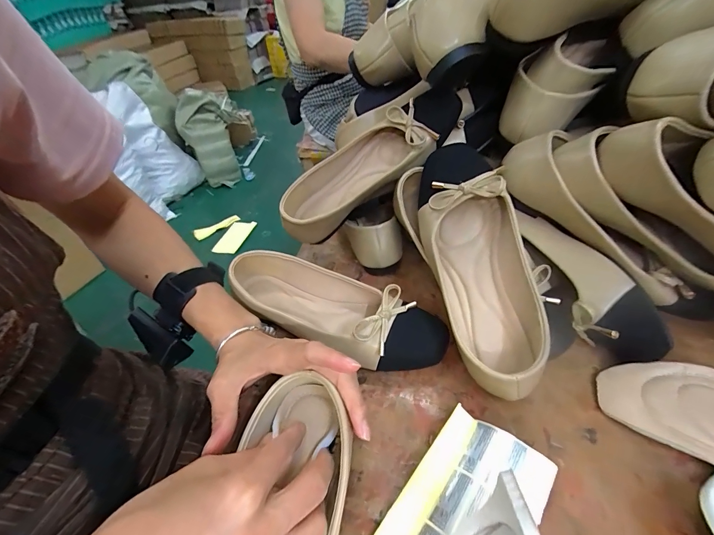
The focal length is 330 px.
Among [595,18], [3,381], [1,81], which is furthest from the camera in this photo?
[595,18]

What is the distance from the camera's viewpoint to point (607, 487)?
235 millimetres

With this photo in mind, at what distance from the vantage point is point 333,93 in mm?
1027

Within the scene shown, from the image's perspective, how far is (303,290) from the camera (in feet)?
1.320

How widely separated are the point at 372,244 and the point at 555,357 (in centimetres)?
22.4

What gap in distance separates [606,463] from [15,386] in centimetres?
43.6

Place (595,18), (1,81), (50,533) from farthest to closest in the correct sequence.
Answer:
1. (595,18)
2. (50,533)
3. (1,81)

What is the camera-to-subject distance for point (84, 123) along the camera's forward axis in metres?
0.255

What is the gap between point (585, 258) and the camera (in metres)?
0.316

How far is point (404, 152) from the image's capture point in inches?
15.88

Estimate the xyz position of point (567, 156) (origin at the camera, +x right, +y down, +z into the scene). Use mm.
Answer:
(186, -98, 294)

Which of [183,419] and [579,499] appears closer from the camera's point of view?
[579,499]

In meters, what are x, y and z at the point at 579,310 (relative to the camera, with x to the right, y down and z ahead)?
(0.202, 0.040, 0.299)

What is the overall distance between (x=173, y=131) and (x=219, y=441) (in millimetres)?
2451

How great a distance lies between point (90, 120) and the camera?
0.850 ft

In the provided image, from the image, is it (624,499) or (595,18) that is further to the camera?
(595,18)

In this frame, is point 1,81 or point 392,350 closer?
point 1,81

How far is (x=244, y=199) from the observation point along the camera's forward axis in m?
2.114

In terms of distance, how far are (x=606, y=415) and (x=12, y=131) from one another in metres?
0.466

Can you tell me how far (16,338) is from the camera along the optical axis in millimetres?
213

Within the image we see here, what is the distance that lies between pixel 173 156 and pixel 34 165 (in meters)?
2.014

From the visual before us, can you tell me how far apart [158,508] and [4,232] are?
6.97 inches

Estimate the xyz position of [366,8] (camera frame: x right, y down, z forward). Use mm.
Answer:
(30, -769, 1016)
